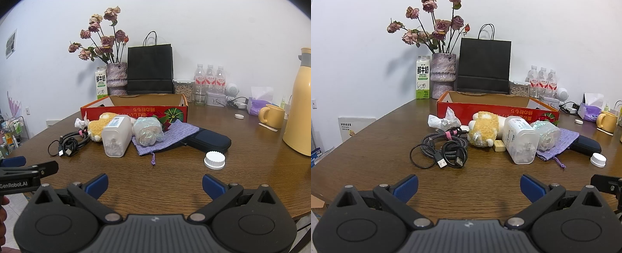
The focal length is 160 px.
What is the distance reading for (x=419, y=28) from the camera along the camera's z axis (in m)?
0.794

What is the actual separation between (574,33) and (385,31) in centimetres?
119.9

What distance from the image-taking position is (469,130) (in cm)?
31.3

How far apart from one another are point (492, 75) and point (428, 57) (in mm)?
356

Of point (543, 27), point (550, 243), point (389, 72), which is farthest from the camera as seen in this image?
point (389, 72)

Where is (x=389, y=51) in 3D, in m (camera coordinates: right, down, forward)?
(-0.487, -0.479, 0.848)

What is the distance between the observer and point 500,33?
2.572 feet

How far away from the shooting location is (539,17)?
2.369 ft

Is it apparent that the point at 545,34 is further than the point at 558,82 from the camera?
No

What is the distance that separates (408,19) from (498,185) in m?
1.017

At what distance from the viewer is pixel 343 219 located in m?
0.045

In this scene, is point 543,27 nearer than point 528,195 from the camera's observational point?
No

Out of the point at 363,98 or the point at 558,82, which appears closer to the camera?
the point at 558,82

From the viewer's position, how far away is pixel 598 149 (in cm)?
28.2

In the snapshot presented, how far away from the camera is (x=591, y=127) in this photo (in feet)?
1.756

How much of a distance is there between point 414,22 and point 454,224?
3.393ft

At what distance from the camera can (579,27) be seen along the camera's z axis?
69.7cm

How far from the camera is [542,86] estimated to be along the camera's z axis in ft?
2.652

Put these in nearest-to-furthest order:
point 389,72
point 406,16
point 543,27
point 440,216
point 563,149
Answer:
point 440,216
point 563,149
point 406,16
point 543,27
point 389,72

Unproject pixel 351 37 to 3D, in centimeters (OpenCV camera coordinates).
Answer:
(-84.1, -66.3, 81.0)

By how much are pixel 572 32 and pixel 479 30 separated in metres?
0.599

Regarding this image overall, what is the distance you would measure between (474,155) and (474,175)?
6.3 cm

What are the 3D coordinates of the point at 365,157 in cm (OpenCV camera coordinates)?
(-19.6, 5.7, 26.0)
